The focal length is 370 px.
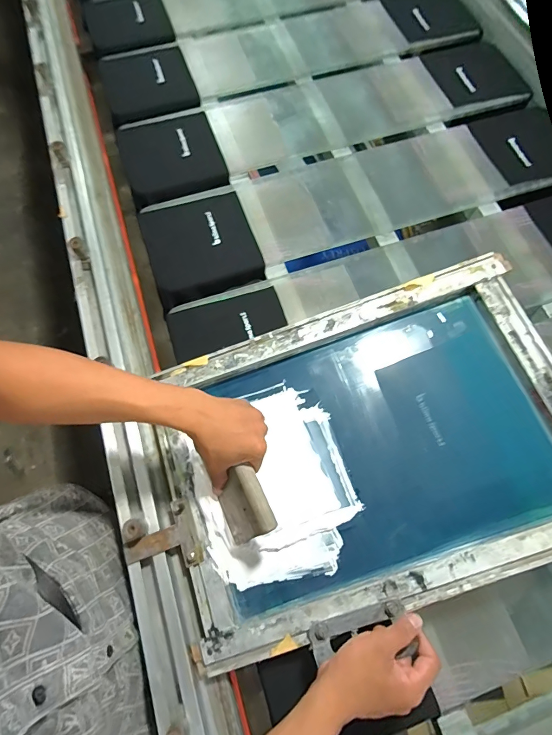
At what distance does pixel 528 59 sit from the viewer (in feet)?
2.821

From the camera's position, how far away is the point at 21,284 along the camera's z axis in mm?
1639

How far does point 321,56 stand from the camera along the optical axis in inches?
34.17

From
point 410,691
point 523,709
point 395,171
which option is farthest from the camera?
point 395,171

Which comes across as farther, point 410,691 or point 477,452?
point 477,452

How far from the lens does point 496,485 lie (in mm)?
490

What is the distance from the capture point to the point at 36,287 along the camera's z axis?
1.633 metres

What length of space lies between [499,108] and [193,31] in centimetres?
73.3

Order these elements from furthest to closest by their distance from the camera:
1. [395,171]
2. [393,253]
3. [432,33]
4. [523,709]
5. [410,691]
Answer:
1. [432,33]
2. [395,171]
3. [393,253]
4. [523,709]
5. [410,691]

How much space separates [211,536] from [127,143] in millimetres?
775

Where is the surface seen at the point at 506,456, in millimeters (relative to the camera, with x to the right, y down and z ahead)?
(303, 118, 494)

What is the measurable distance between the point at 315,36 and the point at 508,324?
84.2 cm

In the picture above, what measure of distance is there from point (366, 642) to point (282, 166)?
787mm

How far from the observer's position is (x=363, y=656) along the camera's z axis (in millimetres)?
377

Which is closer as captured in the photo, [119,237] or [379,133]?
[119,237]

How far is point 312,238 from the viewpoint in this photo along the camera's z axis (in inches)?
26.96

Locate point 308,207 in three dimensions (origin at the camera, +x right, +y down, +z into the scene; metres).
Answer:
(0.062, -0.303, 0.712)

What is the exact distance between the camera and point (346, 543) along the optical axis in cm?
49.3

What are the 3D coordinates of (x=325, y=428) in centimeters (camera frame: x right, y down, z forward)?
(7.1, 9.0, 53.9)

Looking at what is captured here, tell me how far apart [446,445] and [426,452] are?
0.092 ft

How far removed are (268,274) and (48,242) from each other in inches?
57.07

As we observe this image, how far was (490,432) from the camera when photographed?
502mm

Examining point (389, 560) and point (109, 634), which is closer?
point (109, 634)
